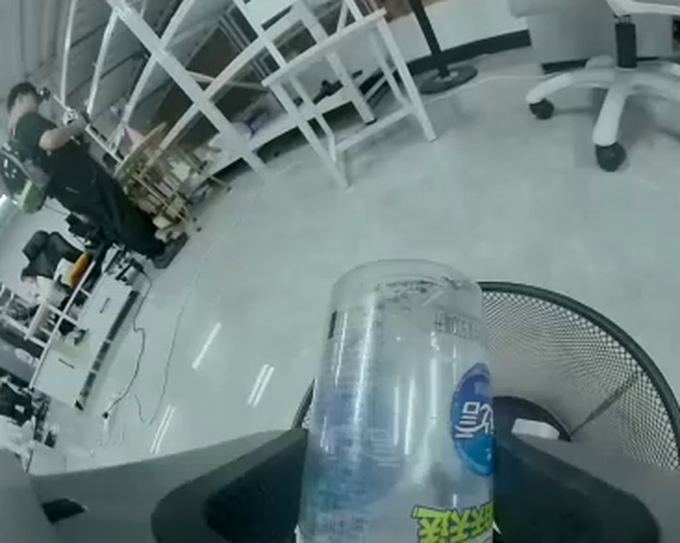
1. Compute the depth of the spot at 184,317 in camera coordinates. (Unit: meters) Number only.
1.169
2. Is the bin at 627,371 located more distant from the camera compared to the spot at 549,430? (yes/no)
No
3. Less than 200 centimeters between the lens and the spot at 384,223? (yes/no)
Yes
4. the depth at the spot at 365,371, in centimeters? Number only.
7.9
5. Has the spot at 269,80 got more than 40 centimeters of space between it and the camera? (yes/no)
Yes
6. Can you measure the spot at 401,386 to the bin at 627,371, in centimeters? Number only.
13.8
